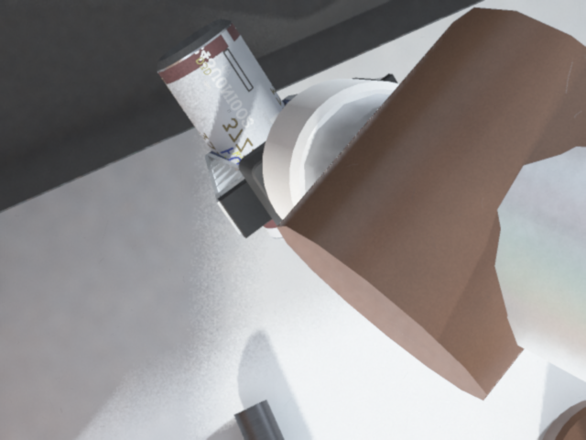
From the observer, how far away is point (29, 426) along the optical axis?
62.9 centimetres

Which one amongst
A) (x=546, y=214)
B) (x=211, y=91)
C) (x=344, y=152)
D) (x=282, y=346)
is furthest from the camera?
(x=282, y=346)

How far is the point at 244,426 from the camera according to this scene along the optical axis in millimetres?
606

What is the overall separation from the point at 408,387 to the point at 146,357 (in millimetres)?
200

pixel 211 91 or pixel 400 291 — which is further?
pixel 211 91

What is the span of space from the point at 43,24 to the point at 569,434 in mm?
444

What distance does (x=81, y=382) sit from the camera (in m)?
0.635

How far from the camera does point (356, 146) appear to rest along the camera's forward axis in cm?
25.6

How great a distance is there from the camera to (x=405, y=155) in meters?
0.239

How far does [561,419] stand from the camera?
612 mm

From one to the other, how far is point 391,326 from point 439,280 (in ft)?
0.164

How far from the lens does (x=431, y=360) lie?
10.66 inches

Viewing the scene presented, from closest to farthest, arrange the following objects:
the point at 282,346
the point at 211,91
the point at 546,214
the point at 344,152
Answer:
the point at 546,214 → the point at 344,152 → the point at 211,91 → the point at 282,346

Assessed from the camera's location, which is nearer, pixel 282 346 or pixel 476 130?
pixel 476 130

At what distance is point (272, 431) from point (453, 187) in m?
0.411

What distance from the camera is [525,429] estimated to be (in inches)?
24.68

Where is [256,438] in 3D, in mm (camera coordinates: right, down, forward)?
(-26, 156, 601)

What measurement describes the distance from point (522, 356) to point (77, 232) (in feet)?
1.162

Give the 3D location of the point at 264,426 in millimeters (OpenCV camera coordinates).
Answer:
(-21, 148, 603)

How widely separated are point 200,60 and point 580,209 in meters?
0.301

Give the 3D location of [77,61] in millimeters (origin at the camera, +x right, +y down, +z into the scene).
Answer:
(-144, -105, 562)

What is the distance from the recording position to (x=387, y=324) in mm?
275
